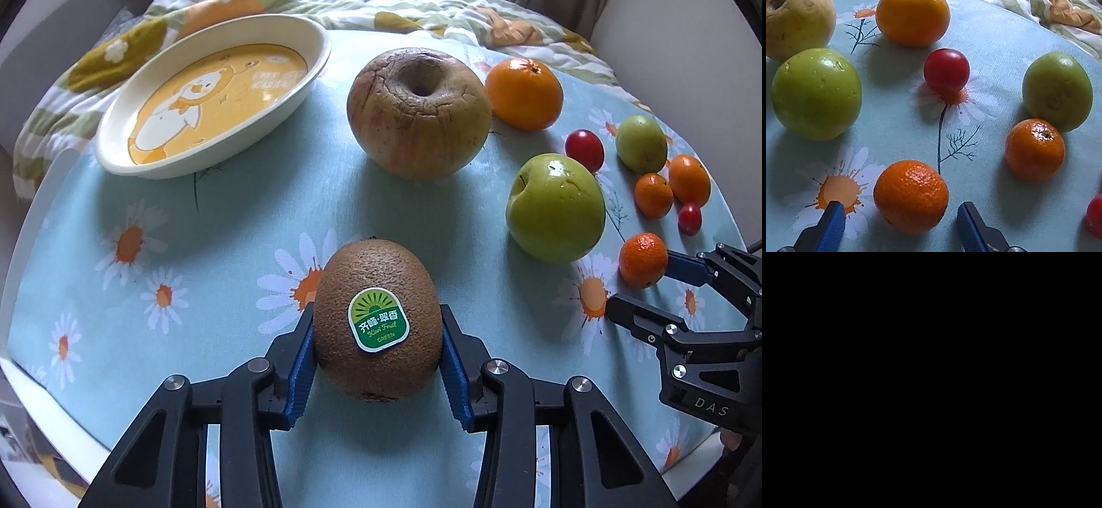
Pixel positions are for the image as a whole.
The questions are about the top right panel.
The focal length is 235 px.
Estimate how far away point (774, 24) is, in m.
0.128
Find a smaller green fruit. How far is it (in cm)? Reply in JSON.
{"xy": [1057, 90], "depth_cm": 11.2}
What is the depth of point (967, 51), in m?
0.175
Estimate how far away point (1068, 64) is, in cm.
10.9
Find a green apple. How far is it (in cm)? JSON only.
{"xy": [817, 94], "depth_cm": 10.6}
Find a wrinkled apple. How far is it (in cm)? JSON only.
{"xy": [794, 20], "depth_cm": 13.0}
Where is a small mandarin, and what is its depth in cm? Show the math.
Location: (910, 196)
Endpoints: (885, 169), (938, 222)
Size in the image = √((938 - 885)² + (222 - 169)²) = 75 px
True size ≈ 3.3 cm
Depth = focal length · true size / size in the image = 235 · 3.3 / 75 = 10.3 cm
